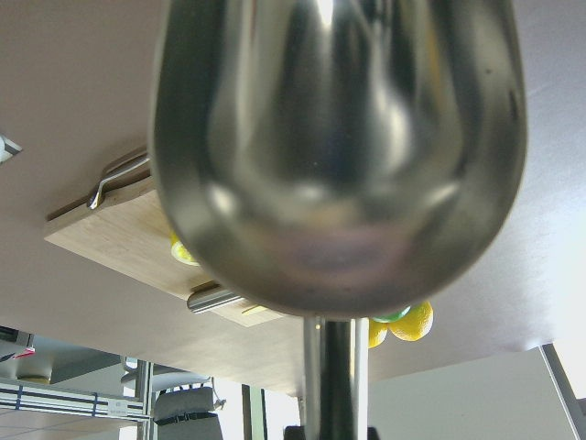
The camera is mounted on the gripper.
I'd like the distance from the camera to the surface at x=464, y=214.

3.8 in.

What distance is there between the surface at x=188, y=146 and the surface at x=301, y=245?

1.4 in.

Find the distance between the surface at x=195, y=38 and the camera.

3.8 in.

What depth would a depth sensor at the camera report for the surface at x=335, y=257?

3.7 in.

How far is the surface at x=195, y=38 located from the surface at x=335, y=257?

2.3 in.

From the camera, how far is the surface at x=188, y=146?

3.9 in.

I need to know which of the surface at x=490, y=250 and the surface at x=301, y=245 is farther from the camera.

The surface at x=490, y=250.

